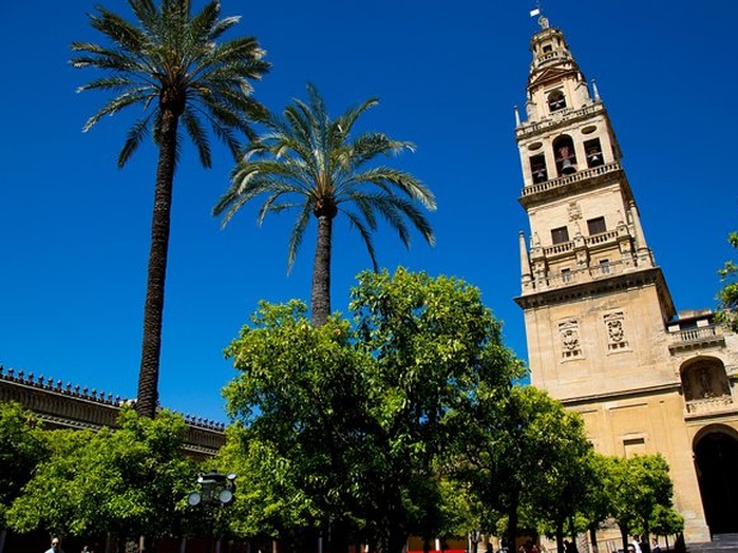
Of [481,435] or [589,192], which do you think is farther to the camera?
[589,192]

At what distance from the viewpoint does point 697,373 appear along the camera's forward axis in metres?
32.8

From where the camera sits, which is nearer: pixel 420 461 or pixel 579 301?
pixel 420 461

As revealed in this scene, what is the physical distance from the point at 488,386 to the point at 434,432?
1.63 metres

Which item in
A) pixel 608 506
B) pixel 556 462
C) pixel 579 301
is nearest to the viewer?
pixel 556 462

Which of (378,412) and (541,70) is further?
(541,70)

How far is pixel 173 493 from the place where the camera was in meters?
14.0

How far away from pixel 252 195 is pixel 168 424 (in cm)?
786

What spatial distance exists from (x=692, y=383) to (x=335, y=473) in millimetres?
27662

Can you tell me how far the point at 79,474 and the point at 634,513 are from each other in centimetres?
2165

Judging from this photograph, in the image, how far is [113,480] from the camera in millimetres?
13514

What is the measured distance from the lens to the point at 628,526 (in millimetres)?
26085

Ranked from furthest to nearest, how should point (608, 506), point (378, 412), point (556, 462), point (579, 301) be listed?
point (579, 301), point (608, 506), point (556, 462), point (378, 412)

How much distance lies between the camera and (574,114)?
134ft

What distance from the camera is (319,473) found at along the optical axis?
12.3 meters

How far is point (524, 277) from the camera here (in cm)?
3750

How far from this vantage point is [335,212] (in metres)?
19.1

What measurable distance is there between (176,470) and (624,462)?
20733 mm

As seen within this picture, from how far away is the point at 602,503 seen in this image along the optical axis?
22634mm

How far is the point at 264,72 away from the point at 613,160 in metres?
27.1

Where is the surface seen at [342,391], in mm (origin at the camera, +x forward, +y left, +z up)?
(12696, 557, -2422)

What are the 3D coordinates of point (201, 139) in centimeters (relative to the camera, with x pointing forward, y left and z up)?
(1928, 537, 437)

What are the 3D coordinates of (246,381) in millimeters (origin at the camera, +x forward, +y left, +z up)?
(12535, 2548, -2188)
